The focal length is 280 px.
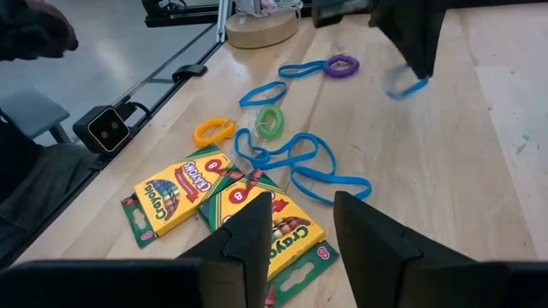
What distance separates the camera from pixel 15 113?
64.4 cm

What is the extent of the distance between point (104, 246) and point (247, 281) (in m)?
0.256

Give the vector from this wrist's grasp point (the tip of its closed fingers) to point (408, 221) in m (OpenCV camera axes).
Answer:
(0.098, 0.035, 0.115)

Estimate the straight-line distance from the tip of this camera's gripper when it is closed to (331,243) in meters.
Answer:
0.130

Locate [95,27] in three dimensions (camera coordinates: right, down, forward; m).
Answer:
(-2.455, -1.744, 3.730)

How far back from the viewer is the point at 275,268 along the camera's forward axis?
206 millimetres

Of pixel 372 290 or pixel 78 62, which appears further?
pixel 78 62

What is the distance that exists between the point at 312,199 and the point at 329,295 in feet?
0.277

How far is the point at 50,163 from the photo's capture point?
58.0 centimetres

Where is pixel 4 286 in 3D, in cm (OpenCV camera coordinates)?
(-3.5, 1.7, 3.5)

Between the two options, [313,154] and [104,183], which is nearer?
[313,154]

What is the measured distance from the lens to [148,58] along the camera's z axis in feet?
9.188

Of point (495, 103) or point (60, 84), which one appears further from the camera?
point (60, 84)

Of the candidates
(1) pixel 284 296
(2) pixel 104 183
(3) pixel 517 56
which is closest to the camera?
(1) pixel 284 296

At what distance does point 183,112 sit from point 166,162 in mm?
100

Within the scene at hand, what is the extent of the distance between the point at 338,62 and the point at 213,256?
0.415 metres

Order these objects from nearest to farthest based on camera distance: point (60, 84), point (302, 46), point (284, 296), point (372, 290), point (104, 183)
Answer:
point (372, 290) < point (284, 296) < point (104, 183) < point (302, 46) < point (60, 84)

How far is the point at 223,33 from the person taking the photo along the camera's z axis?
1.855 ft

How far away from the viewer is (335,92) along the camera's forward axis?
1.212ft

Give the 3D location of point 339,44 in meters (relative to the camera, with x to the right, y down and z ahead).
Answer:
(0.109, -0.188, 0.468)

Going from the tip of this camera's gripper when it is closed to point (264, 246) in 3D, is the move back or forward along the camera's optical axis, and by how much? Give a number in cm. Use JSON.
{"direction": "back", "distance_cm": 2.8}

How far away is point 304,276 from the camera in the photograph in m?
0.206

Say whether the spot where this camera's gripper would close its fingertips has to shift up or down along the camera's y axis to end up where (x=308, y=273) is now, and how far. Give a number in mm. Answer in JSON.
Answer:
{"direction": "down", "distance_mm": 70}

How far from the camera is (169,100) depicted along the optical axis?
1.422 ft

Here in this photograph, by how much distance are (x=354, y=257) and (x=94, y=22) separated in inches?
196.59

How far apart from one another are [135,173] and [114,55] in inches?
130.26

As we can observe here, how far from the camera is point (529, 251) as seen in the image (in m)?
0.193
